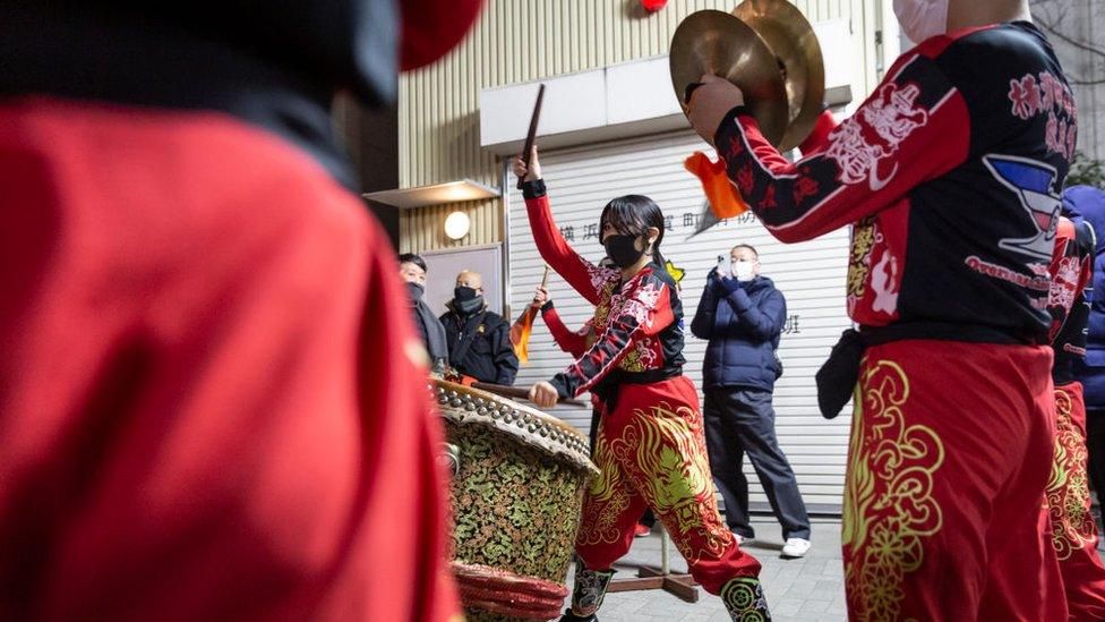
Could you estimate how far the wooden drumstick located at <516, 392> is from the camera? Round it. 3.4 metres.
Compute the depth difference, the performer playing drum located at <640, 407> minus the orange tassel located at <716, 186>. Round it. 1.0 metres.
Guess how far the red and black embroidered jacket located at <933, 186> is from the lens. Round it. 2.3 metres.
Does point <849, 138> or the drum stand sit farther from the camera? The drum stand.
